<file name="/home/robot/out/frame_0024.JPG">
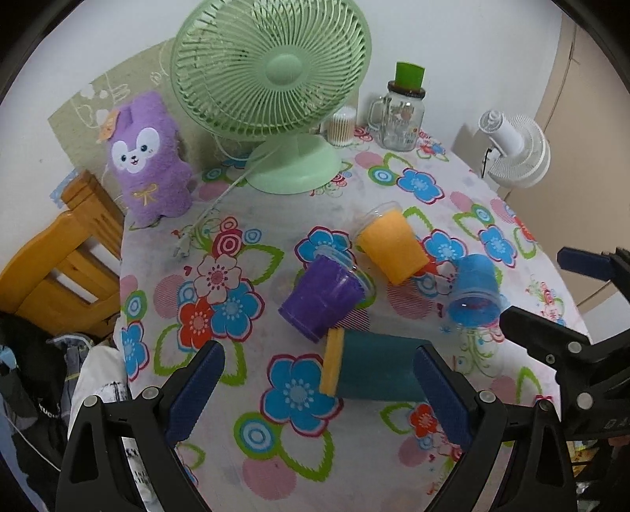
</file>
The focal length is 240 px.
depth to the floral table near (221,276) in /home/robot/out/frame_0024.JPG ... 12 inches
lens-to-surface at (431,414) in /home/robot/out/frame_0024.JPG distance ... 8 inches
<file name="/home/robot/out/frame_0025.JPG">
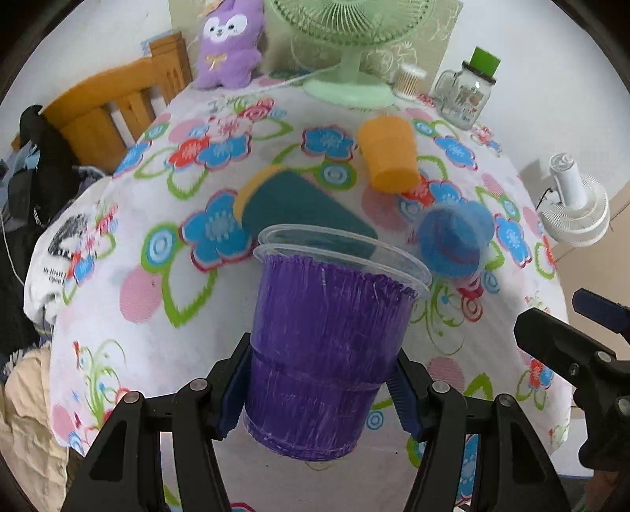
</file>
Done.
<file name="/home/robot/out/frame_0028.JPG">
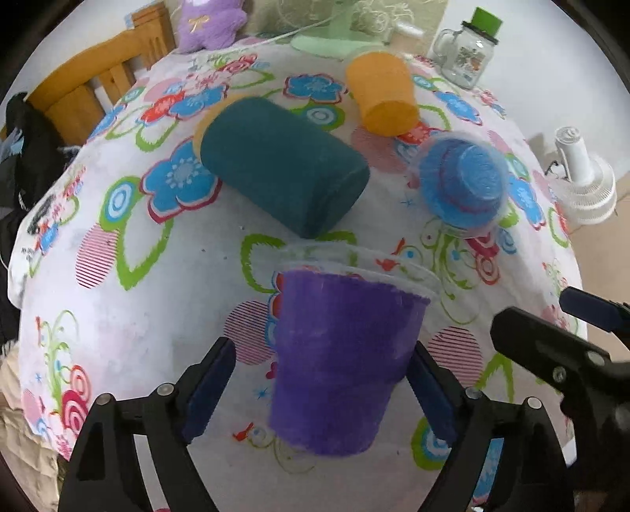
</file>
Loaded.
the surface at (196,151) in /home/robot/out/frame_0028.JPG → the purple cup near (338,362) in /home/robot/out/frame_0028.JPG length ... 6 inches
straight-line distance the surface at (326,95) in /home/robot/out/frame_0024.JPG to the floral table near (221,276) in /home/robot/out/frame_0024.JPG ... 10 inches
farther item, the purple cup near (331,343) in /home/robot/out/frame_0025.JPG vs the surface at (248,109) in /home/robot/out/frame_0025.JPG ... The surface at (248,109) in /home/robot/out/frame_0025.JPG
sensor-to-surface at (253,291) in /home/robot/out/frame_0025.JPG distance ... 8 inches
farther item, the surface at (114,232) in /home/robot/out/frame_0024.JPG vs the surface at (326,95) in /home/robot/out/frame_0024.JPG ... The surface at (114,232) in /home/robot/out/frame_0024.JPG
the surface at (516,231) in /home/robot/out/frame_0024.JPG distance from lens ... 13 inches
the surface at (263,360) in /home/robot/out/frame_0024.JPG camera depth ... 10 inches
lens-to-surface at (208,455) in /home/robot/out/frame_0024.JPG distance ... 8 inches
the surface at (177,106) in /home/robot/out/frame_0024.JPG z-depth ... 11 inches
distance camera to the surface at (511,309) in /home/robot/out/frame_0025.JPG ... 8 inches
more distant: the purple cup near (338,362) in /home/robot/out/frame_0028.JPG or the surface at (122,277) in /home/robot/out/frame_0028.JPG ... The surface at (122,277) in /home/robot/out/frame_0028.JPG
